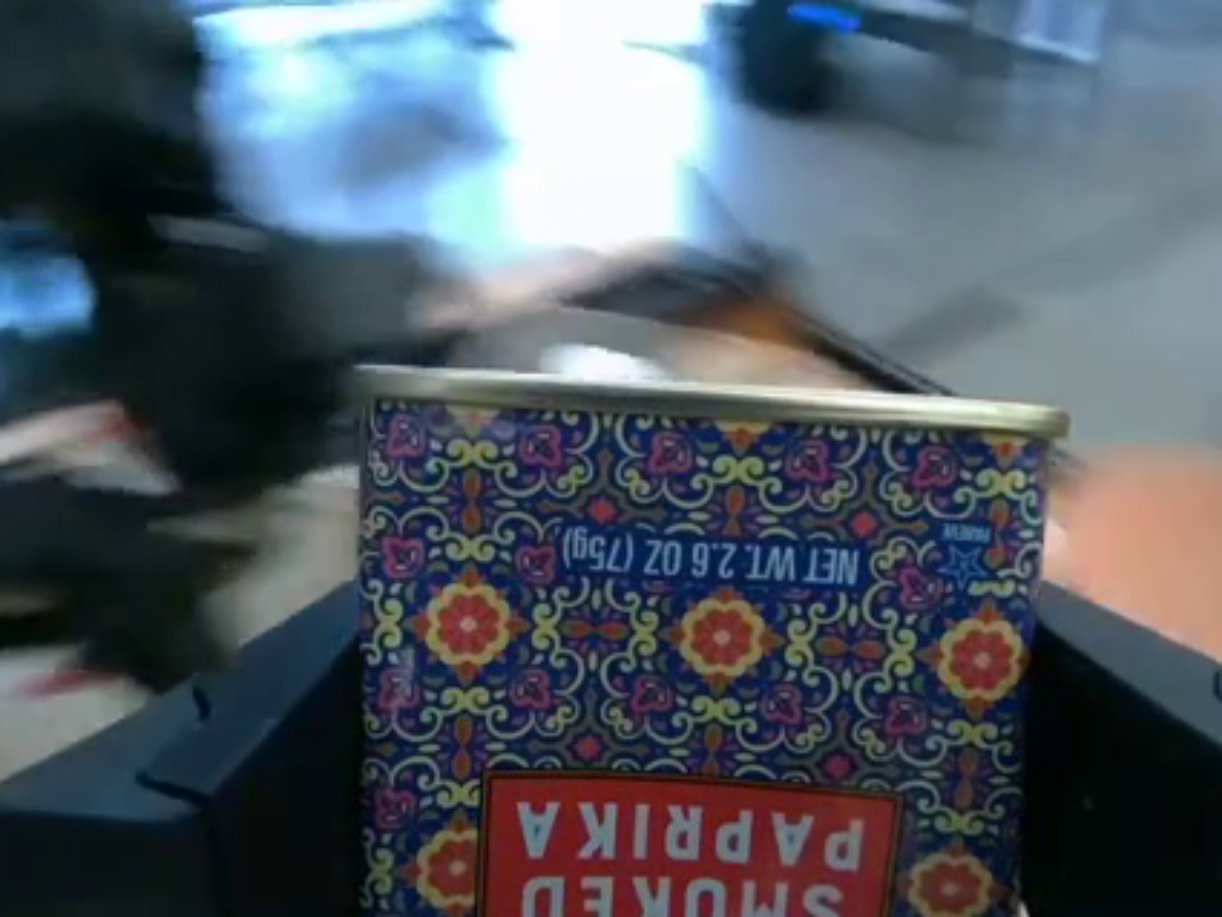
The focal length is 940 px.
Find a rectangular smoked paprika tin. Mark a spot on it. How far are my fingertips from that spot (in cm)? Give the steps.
Where the fingertips would meet: at (693, 608), depth ≈ 10.9 cm
Rectangular smoked paprika tin: at (700, 579), depth ≈ 7.9 cm
Ahead = object depth − fingertip depth = 7.9 − 10.9 = -3.0 cm
Right of the fingertips ≈ -0.2 cm
Down from the fingertips ≈ -0.7 cm
Straight-line distance = √(ahead² + right² + down²) = √((-3.0)² + (-0.2)² + (-0.7)²) = 3.1 cm
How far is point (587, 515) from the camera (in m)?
0.079
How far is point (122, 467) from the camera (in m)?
0.248
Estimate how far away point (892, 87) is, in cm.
354.4
